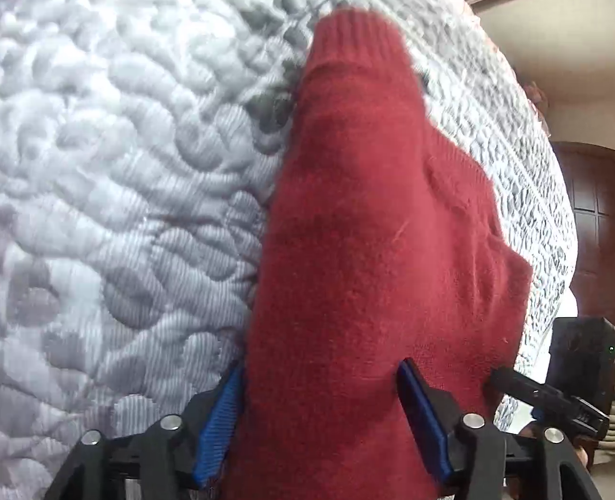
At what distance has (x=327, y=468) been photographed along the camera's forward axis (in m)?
0.085

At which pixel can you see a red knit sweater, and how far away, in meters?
(370,272), 0.096 meters

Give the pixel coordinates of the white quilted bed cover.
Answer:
(82, 200)

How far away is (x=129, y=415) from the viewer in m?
0.093

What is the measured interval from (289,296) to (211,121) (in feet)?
0.256

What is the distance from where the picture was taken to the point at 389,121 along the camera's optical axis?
0.354 feet

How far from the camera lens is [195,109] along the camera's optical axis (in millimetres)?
106

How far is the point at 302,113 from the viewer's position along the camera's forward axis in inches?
4.32

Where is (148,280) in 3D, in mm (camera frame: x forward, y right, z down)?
(102, -61, 10)

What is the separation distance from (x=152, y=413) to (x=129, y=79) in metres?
0.140

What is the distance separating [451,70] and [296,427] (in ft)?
0.940

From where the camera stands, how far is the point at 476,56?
9.12 inches

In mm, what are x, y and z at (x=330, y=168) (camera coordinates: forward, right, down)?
(99, 8, -28)

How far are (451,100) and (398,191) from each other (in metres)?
0.168

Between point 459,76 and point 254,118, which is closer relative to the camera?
point 254,118

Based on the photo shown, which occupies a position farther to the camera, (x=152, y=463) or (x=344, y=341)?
(x=344, y=341)

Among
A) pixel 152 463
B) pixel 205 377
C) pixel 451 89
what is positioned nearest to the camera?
pixel 152 463

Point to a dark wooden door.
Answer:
(595, 248)

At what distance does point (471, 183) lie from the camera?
0.625ft

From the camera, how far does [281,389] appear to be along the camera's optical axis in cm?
9.0
